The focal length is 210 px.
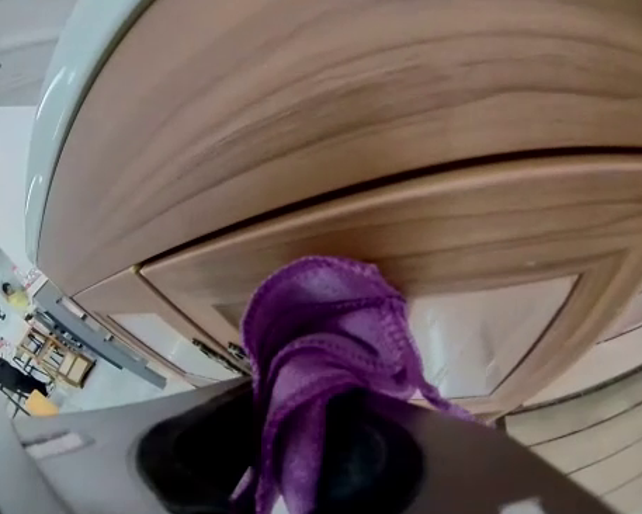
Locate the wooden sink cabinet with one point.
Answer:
(396,111)

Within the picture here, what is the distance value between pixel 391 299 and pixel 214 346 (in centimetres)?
15.3

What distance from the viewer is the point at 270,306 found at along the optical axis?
92 millimetres

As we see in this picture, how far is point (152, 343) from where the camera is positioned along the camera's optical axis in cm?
25.0

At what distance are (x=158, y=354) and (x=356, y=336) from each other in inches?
15.10

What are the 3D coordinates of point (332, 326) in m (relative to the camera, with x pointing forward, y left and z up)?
(0.096, -0.006, -0.032)

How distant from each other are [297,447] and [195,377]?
1.169ft

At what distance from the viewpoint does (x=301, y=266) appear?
3.47 inches

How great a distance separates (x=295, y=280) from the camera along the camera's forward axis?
0.090 meters

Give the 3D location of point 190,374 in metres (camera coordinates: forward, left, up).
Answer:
(0.321, 0.244, -0.225)

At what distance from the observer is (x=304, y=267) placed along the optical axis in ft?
0.290

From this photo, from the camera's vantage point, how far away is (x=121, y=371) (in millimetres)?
982

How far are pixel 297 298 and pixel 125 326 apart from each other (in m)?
0.318

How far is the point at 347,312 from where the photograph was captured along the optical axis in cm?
9.6

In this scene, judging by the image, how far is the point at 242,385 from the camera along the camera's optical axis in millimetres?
83
